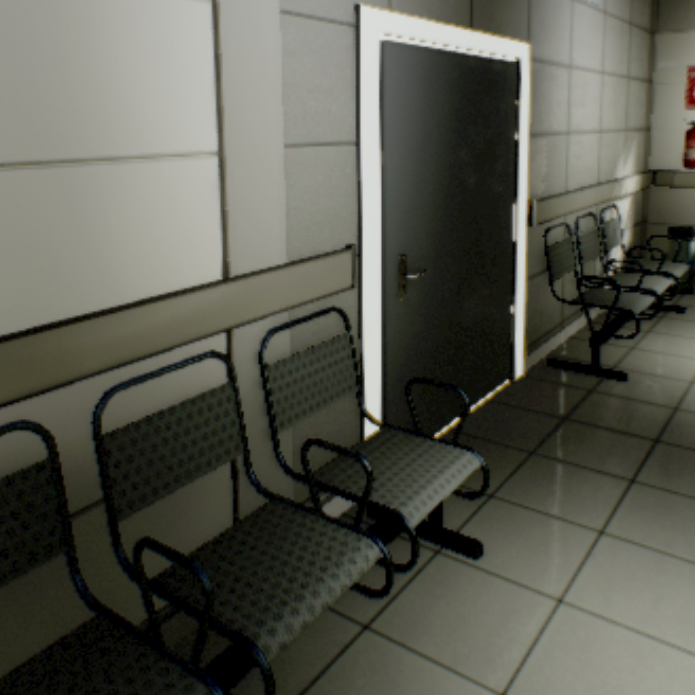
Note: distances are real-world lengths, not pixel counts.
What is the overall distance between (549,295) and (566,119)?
4.32ft

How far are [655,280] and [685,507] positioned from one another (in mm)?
2572

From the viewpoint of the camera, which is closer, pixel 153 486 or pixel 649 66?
pixel 153 486

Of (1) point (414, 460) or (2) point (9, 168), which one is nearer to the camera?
(2) point (9, 168)

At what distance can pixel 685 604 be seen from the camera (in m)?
2.59

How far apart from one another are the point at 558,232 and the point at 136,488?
3826mm

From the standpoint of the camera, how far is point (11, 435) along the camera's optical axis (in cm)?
187

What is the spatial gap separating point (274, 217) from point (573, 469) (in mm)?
2042

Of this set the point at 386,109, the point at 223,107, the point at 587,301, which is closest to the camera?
the point at 223,107

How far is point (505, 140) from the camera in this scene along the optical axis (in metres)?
3.95

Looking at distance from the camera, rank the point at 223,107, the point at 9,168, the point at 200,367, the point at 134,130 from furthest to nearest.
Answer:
the point at 200,367, the point at 223,107, the point at 134,130, the point at 9,168

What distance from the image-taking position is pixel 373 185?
9.56 ft

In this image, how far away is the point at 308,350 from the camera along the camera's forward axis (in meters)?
2.69

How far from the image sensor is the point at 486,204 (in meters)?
3.88

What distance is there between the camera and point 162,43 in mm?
1939

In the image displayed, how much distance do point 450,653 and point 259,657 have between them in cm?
87

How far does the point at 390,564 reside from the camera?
2168 mm

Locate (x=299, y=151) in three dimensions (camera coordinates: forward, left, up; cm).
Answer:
(253, 18, 77)

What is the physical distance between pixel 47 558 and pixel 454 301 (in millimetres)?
2427

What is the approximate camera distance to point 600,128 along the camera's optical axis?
5452 millimetres

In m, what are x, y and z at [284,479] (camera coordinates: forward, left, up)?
(2.79, 0.24, -0.48)

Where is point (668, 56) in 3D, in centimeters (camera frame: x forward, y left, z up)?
(650, -333, 302)

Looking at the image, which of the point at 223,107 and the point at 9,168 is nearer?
the point at 9,168
